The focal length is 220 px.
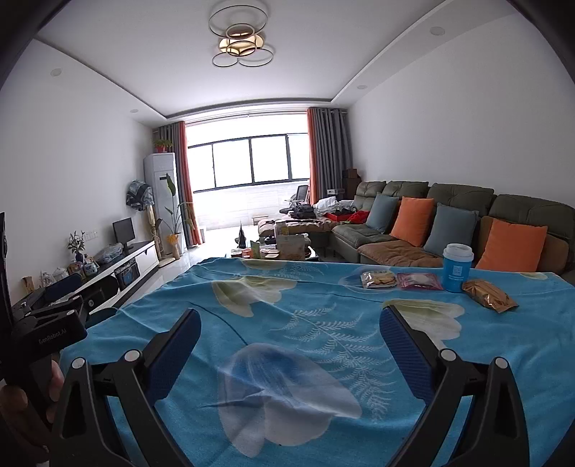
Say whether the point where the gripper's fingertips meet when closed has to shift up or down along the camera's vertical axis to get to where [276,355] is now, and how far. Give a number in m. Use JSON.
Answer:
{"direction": "down", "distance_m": 0.084}

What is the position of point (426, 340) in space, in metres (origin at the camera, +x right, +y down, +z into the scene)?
(0.057, 0.038, 0.073)

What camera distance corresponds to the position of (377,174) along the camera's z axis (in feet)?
9.201

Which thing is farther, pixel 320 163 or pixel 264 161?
pixel 264 161

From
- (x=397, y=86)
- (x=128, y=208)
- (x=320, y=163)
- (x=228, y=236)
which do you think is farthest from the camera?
(x=228, y=236)

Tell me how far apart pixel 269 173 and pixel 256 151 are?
0.596 meters

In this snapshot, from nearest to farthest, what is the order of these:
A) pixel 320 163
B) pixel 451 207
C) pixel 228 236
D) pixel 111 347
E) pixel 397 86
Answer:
pixel 111 347 < pixel 451 207 < pixel 397 86 < pixel 320 163 < pixel 228 236

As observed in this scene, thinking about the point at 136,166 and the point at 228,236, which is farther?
the point at 228,236

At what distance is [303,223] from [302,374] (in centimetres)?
238.4

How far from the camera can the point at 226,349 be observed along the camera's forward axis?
0.237 metres

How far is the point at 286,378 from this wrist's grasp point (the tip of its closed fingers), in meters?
0.114

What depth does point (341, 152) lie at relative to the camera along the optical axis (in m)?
3.533

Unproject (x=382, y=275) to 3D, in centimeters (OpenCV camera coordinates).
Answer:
(17.0, 4.9, 37.2)

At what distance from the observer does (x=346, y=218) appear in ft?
8.425

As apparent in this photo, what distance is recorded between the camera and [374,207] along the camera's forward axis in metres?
2.178

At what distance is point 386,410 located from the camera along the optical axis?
0.138 m

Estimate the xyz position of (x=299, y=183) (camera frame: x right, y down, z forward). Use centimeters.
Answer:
(24.3, -145.0, 477.5)

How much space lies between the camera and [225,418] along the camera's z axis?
0.472 feet

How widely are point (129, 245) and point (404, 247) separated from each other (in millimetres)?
3132

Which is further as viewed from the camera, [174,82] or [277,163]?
[277,163]

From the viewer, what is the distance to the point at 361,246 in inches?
69.91

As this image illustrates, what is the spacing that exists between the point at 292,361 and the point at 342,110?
13.740 feet

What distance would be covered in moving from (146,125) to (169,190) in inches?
53.82

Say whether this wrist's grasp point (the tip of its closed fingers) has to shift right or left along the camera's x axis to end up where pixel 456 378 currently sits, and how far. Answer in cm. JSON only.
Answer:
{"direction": "right", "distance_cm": 5.4}

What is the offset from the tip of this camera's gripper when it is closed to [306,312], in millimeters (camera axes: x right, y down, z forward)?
(24, 56, 180)

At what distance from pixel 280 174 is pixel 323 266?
4.497 metres

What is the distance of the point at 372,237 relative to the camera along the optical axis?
182.4 cm
